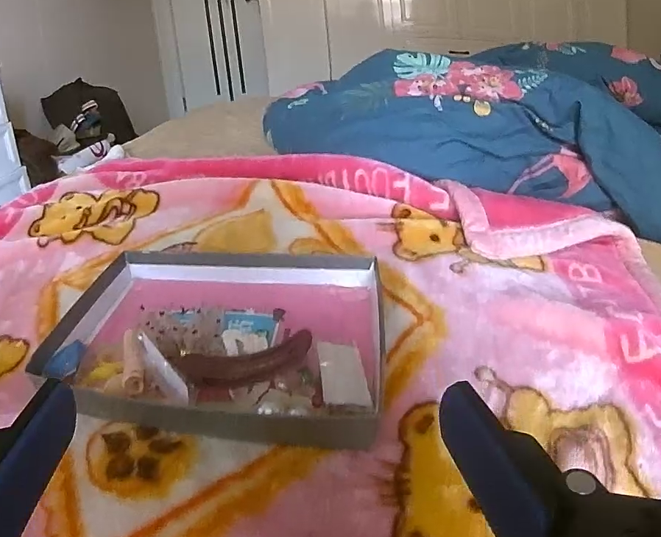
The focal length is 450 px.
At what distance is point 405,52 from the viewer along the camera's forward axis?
780 mm

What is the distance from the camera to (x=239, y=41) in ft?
10.07

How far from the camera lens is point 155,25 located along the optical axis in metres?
3.00

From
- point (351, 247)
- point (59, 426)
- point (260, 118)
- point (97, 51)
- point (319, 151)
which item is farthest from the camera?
point (97, 51)

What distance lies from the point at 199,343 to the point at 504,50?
121.0cm

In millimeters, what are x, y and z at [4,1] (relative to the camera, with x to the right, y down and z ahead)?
(-1511, -1316, 1466)

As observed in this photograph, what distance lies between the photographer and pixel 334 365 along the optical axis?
36.8 cm

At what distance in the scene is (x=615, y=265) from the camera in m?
0.52

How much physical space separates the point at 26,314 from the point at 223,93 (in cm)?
324.4

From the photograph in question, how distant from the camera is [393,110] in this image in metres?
0.69

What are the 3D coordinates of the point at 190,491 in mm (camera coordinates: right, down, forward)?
(-91, 155, 274)

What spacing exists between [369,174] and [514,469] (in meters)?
0.61

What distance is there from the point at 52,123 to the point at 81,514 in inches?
90.87

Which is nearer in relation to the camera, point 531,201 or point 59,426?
point 59,426

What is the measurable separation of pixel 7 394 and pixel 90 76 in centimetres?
262.3

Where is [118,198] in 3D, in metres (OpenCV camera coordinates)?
(-0.355, -0.119, 0.698)

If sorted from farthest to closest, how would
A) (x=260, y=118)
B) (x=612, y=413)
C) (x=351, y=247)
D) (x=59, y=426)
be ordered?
(x=260, y=118) > (x=351, y=247) > (x=612, y=413) > (x=59, y=426)

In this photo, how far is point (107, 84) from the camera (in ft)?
8.23

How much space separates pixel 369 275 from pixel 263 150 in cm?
65.4

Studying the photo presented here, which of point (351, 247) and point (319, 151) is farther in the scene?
point (319, 151)

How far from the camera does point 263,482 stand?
0.946 feet

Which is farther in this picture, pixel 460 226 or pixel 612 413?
pixel 460 226

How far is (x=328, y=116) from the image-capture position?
777mm
